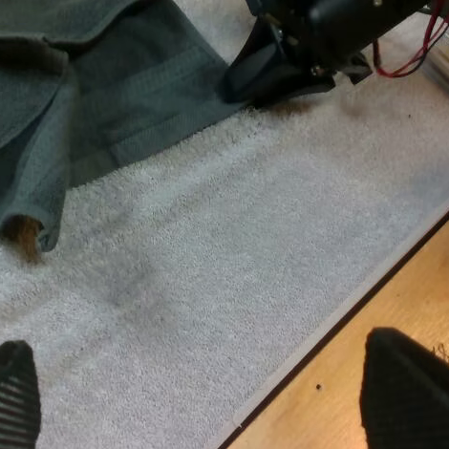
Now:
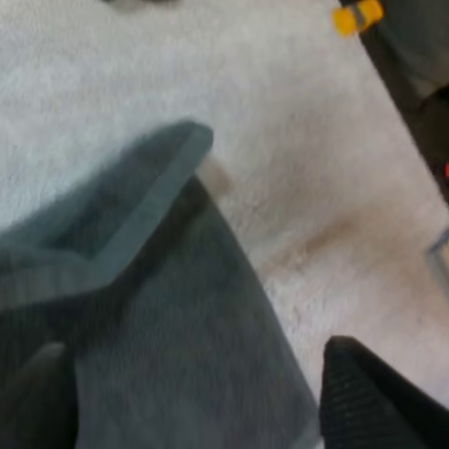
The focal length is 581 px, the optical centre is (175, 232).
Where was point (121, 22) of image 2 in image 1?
out of view
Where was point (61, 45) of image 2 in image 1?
out of view
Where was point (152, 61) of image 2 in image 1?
out of view
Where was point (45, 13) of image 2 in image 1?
out of view
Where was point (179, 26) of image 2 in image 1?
out of view
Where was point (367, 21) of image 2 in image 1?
out of view
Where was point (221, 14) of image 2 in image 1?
out of view
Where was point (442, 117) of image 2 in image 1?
out of view
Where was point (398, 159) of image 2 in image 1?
out of view
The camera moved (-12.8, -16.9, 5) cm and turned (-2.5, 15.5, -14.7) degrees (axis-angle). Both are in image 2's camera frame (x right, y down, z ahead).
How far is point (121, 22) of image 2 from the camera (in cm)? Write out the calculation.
Same point in image 1: out of view, so can't triangulate
Estimated depth ≈ 41.0 cm
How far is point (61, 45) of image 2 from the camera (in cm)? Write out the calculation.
Same point in image 1: out of view, so can't triangulate
Estimated depth ≈ 37.3 cm
